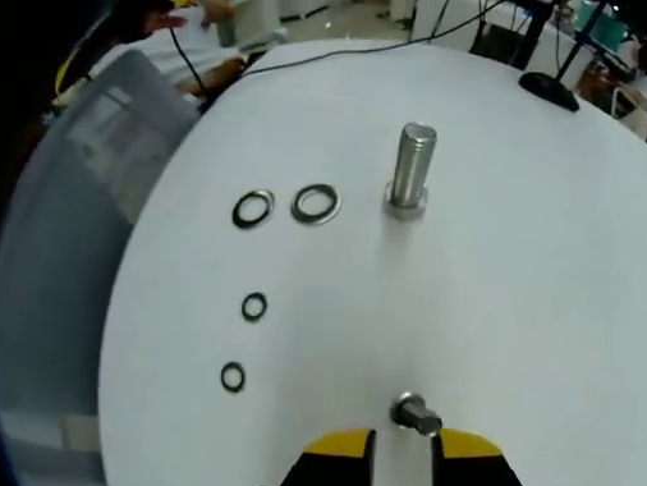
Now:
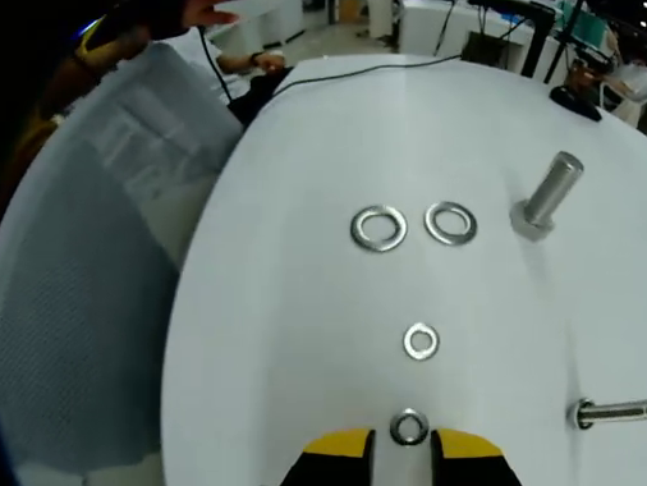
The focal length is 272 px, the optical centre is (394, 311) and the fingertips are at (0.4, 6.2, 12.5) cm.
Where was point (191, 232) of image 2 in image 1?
[138, 212]
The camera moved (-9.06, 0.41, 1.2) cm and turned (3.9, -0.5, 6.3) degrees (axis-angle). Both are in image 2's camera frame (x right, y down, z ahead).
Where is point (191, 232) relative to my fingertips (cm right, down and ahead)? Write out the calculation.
Match in image 1: (138, 212)
Lens distortion: too large to triangulate
Depth by eye ~ 17.9 cm
Right of the camera ~ -17.5 cm
Down from the camera ~ -6.8 cm
From the fingertips = (right, down, depth) - fingertips = (-17.5, -6.8, 17.9) - (0.4, 6.2, 12.5) = (-17.9, -13.0, 5.4) cm
Would closing now pinch that exact spot? no
